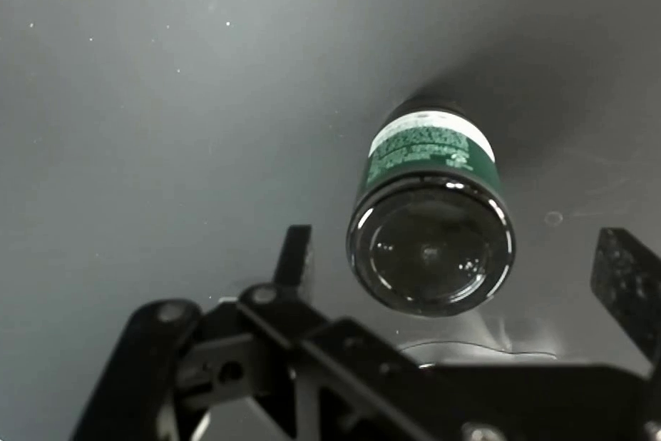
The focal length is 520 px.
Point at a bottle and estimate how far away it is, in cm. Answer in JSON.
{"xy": [431, 236], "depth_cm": 18.6}
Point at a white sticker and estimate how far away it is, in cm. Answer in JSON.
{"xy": [424, 118], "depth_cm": 22.9}
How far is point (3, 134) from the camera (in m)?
0.335
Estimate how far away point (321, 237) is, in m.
0.343
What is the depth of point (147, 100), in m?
0.313
